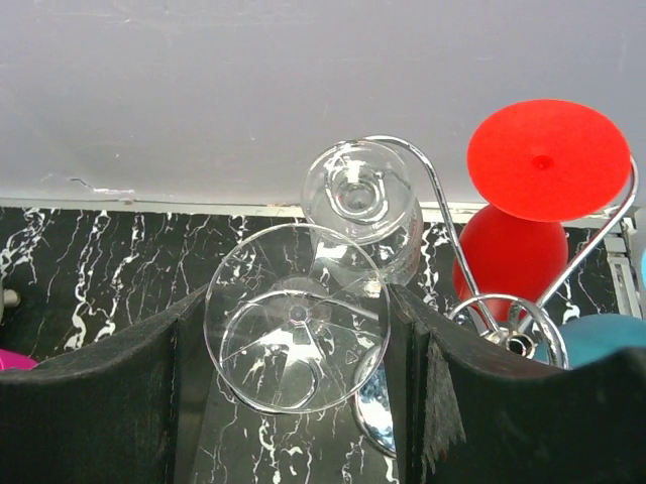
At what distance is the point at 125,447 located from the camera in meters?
0.072

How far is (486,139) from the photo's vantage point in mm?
214

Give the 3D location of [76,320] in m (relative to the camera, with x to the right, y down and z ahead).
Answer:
(-0.336, 0.101, 0.533)

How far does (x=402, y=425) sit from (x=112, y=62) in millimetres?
433

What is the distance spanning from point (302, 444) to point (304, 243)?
1.290 ft

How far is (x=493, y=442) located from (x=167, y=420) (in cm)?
7.1

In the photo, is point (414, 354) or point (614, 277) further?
point (614, 277)

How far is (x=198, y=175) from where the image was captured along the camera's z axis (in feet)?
1.833

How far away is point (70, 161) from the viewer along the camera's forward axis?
551mm

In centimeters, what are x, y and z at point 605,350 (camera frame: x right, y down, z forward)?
(16.8, 6.3, 23.5)

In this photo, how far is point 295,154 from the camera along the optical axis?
0.506 metres

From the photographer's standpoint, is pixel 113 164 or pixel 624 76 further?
pixel 113 164

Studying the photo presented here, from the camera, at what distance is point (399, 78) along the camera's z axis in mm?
391

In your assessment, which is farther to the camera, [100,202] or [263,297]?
[100,202]

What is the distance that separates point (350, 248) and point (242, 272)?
0.126 feet

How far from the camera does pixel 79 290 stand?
21.66 inches

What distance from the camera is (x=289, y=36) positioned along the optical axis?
0.358 metres
